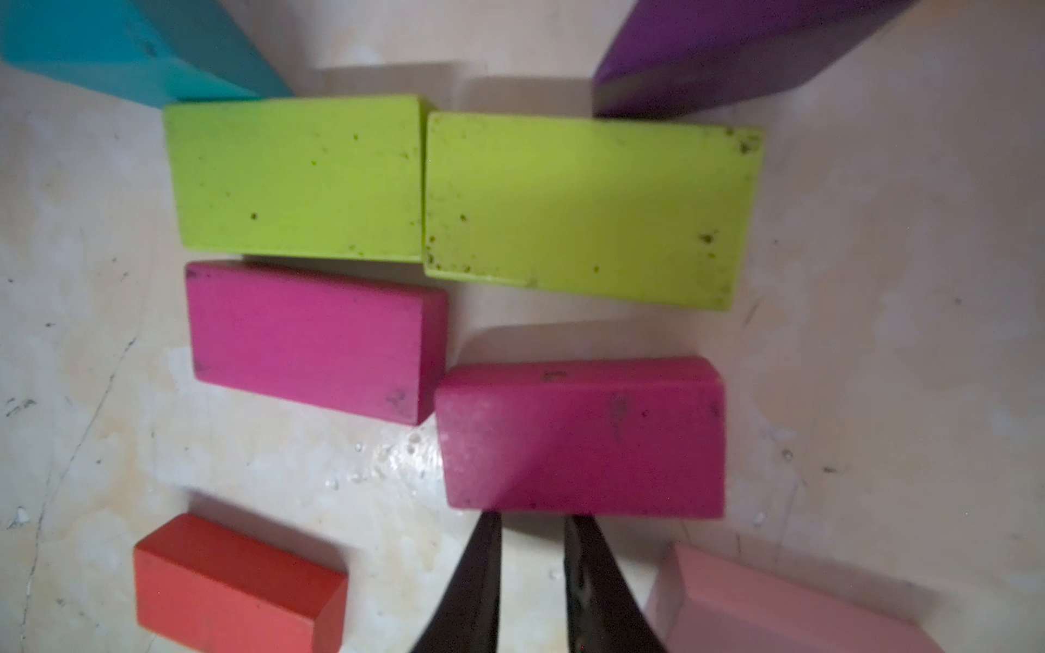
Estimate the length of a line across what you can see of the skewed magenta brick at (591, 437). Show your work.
Real size: about 6.0 cm
Edges: (439, 437), (724, 437)
Size in the image = 724 - 439 = 285 px
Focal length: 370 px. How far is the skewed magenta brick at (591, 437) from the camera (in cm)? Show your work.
Distance from the camera = focal length * real size / size in the image = 370 * 6.0 / 285 = 7.8 cm
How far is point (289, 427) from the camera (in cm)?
10.8
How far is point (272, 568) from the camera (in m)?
0.109
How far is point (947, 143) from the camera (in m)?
0.069
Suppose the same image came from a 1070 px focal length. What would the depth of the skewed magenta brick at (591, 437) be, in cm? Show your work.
Distance from the camera = focal length * real size / size in the image = 1070 * 6.0 / 285 = 22.5 cm
